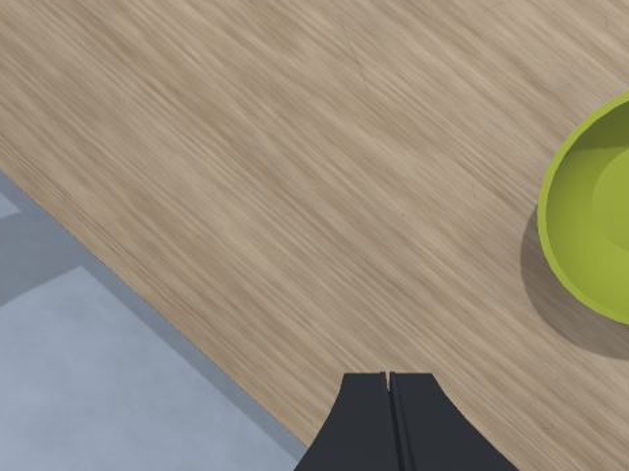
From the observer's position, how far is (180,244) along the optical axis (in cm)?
29.6

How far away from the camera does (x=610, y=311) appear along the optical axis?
0.641 ft

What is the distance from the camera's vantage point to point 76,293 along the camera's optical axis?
0.696m

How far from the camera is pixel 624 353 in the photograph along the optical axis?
0.738 feet

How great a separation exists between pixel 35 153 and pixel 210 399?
45.3cm

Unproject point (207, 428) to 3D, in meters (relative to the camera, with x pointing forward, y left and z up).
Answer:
(0.645, 0.133, -0.242)

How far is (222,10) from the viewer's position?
0.844 feet

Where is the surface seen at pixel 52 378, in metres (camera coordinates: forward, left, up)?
(0.577, 0.289, -0.158)

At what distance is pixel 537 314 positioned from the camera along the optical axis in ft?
0.770

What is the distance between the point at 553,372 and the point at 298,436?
14.5 cm

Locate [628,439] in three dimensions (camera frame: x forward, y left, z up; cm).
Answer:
(23.2, -14.6, -9.5)

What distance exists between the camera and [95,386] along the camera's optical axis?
1.970 ft

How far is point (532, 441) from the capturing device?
248mm

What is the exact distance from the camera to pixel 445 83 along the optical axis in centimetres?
22.8

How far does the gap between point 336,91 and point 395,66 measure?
29 millimetres
